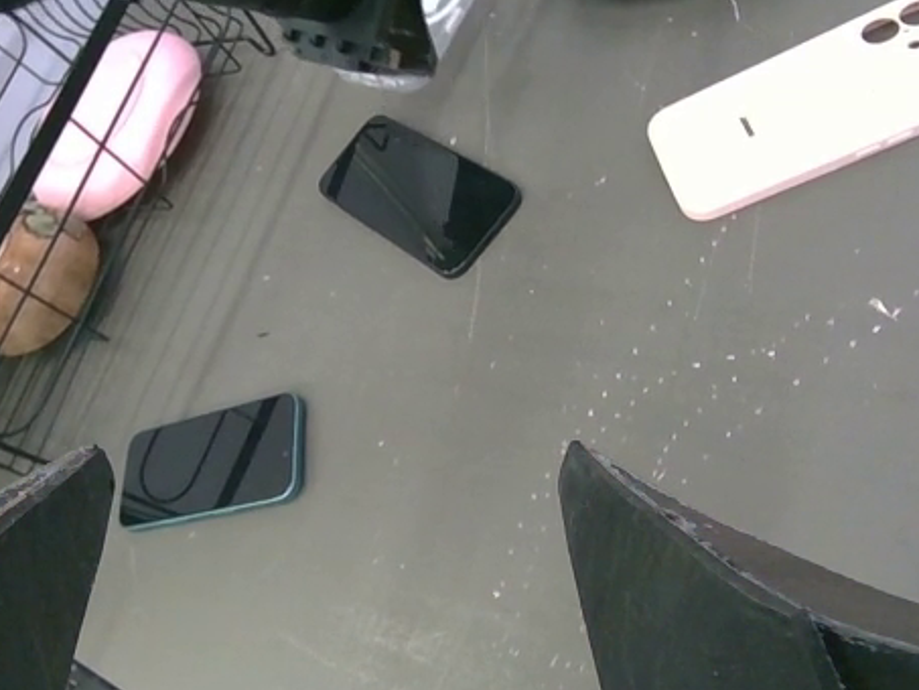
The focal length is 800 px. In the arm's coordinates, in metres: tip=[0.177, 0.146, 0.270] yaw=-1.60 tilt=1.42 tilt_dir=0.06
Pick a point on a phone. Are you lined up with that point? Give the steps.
Phone: pixel (911, 65)
Going straight down, the gripper lands at: (644, 662)
Error right in the image ≈ 0.179 m
Error up in the image ≈ 0.257 m
Image right, in the arm's axes = (cos(yaw), sin(yaw)) = (cos(-1.60), sin(-1.60)) = (-0.029, -1.000)
Image up, in the arm's axes = (-sin(yaw), cos(yaw)) = (1.000, -0.029)
Move = error right × image right + error up × image up = 0.179 × (-0.029, -1.000) + 0.257 × (1.000, -0.029) = (0.252, -0.186) m
Goal = tip + move = (0.177, 0.146) + (0.252, -0.186) = (0.429, -0.040) m
Distance to move = √(0.252² + (-0.186)²) = 0.313 m
Lined up (within 0.02 m)? 0.313 ≥ 0.02, so no
